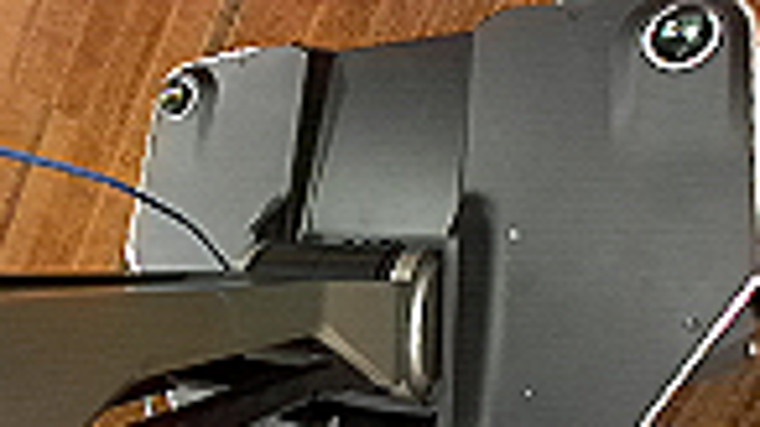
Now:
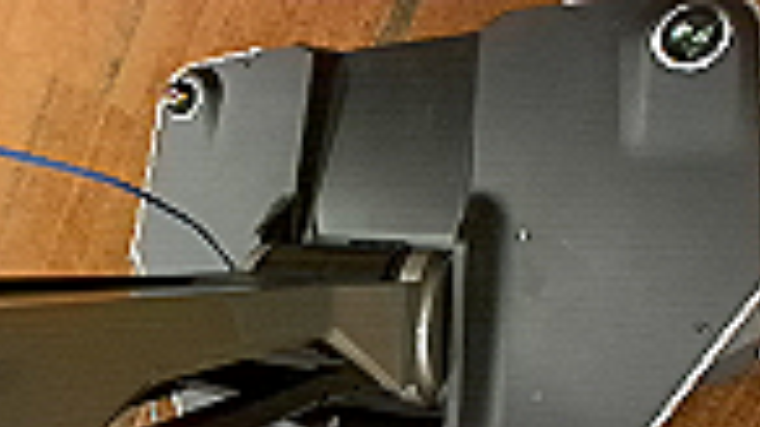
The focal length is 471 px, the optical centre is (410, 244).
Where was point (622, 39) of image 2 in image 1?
[612, 39]
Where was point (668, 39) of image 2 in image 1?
[658, 38]
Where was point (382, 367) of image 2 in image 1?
[372, 362]
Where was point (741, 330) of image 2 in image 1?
[732, 324]
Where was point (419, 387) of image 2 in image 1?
[409, 383]
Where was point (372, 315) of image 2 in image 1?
[365, 310]
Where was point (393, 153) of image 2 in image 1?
[387, 152]
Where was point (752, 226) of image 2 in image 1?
[739, 222]
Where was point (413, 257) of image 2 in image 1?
[404, 257]
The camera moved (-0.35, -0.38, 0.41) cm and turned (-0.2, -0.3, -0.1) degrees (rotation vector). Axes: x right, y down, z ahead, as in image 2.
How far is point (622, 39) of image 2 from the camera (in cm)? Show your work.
Same point in image 1: (612, 39)
Lens distortion: small
With the camera's turn undone = (612, 39) rotated by (0.2, 0.3, 0.1) degrees = (616, 37)
Shift in x = 616 - 622 = -6 px, too small to triangulate
Depth by eye ~ 38.8 cm
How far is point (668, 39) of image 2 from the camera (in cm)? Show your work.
Same point in image 1: (658, 38)
Lens distortion: small
With the camera's turn undone = (658, 38) rotated by (0.2, 0.3, 0.1) degrees = (662, 36)
Shift in x = 662 - 668 = -6 px, too small to triangulate
Depth by eye ~ 37.6 cm
